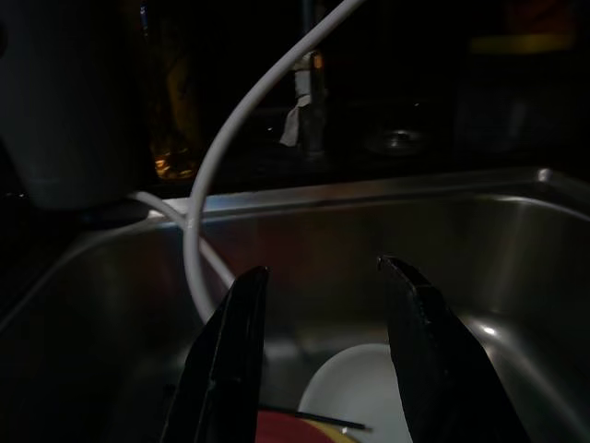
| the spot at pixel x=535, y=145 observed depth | 39.7 cm |
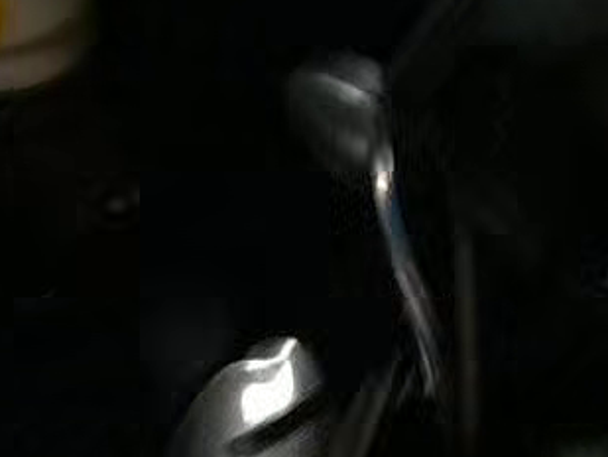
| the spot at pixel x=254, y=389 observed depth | 21.8 cm |
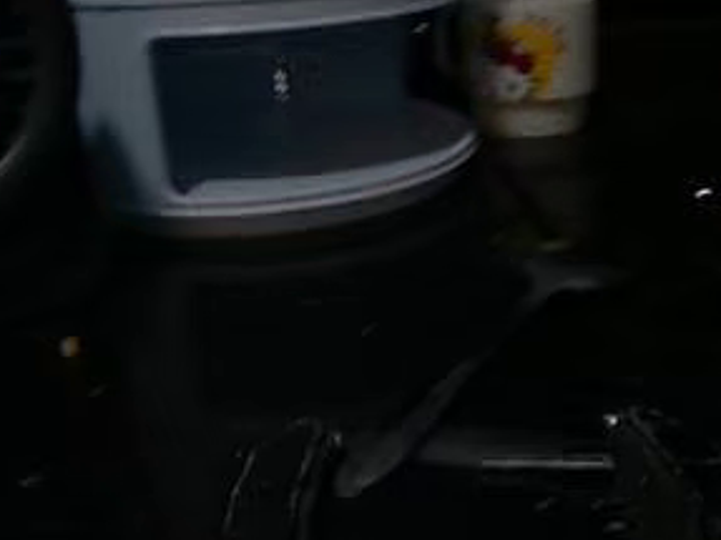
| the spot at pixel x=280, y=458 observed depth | 9.8 cm |
